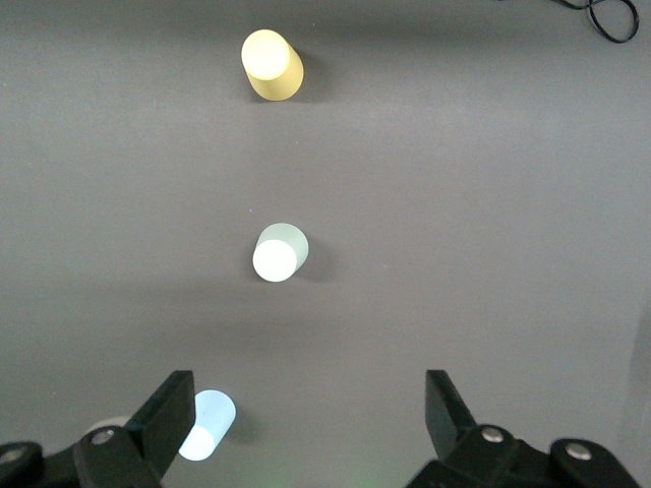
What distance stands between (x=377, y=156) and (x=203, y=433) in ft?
1.54

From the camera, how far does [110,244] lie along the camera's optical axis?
598 mm

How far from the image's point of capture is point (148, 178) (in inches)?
22.74

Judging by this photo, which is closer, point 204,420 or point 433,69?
point 433,69

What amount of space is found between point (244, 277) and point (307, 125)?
0.24m

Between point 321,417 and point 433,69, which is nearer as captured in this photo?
point 433,69

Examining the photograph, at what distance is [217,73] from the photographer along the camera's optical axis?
54.8 cm

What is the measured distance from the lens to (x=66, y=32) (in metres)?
0.54

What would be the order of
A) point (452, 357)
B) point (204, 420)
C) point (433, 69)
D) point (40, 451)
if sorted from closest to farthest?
point (40, 451)
point (433, 69)
point (204, 420)
point (452, 357)

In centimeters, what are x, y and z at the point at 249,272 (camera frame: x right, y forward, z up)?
(-12.0, 60.3, -4.2)

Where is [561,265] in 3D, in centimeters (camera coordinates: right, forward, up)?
(35.4, 59.1, -3.1)

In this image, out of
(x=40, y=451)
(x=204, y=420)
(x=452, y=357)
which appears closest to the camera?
(x=40, y=451)

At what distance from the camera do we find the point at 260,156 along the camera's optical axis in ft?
1.87

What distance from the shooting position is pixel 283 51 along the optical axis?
455 mm

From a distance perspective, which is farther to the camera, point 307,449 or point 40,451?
point 307,449

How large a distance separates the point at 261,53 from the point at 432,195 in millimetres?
300

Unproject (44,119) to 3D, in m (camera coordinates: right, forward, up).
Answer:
(-0.411, 0.564, 0.183)

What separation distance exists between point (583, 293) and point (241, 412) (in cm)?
57.4

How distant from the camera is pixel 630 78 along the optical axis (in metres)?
0.54

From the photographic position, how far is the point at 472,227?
58.2 cm

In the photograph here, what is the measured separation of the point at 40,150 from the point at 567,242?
2.599 feet

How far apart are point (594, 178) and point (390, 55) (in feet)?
1.13

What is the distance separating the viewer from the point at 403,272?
0.60m
